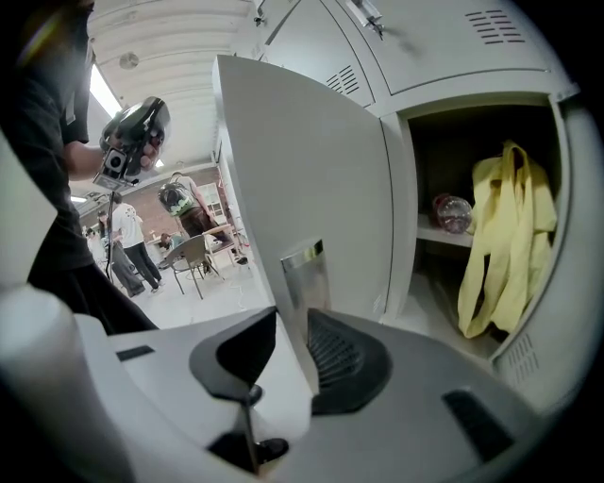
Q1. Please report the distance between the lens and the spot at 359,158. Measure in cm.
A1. Approx. 14.4 cm

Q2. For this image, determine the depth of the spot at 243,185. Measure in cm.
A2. Approx. 8.8 cm

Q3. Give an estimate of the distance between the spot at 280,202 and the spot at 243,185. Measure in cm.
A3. Approx. 2.9 cm

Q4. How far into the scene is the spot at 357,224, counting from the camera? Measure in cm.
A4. Approx. 15.2 cm

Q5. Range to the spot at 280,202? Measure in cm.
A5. Approx. 10.2 cm

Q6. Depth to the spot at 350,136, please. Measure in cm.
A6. Approx. 13.4 cm

